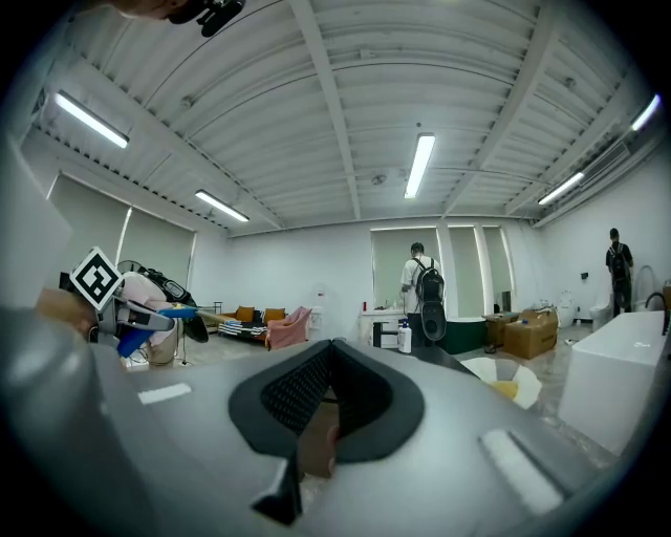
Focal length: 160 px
Query: What's the z-distance of pixel (264, 343) from the camera, in meters?
Result: 3.00
Query: Estimate how far from the lens pixel (304, 294) is. Report lengths in meters.
Result: 3.45
Query: i need the depth for pixel (245, 180)
Report lengths in meters.
Result: 2.23
Query: Check whether the distance from the camera to pixel (374, 300) exceeds 2 meters. Write 1 for yes and 0 for no.
Result: 1
Query: What's the z-distance of pixel (450, 138) from the camera, in meters?
Result: 1.37
Query: Is pixel (424, 178) set back farther from the camera than pixel (326, 233)? Write 1 for yes and 0 for no.
Result: 0
